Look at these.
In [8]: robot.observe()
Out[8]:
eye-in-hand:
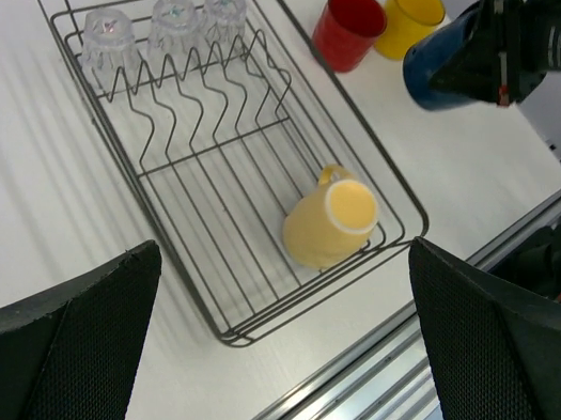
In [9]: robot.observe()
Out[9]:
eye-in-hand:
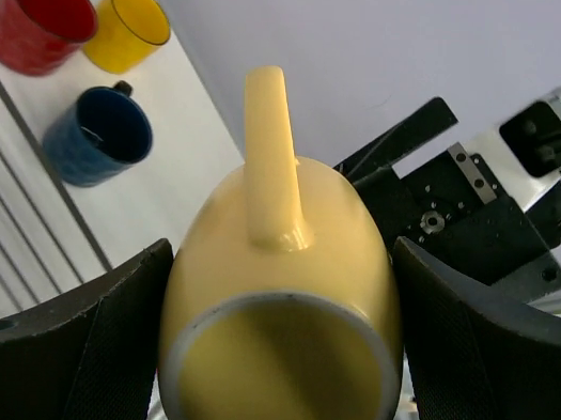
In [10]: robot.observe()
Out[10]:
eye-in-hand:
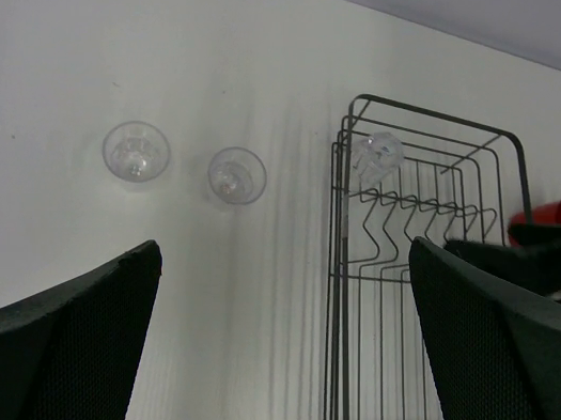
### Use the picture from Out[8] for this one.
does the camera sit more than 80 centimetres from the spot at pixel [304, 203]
no

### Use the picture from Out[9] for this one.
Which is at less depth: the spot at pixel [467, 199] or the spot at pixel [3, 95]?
the spot at pixel [467, 199]

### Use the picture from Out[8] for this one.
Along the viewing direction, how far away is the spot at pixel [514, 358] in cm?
8.0 centimetres

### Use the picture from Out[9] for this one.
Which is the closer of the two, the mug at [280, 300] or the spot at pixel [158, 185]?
the mug at [280, 300]

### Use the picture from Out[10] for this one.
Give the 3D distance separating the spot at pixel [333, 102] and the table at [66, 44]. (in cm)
34.3 centimetres

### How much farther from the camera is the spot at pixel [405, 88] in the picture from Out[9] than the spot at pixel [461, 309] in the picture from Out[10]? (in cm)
54.4 centimetres

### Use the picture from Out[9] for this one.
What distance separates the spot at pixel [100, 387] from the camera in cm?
8.8 centimetres

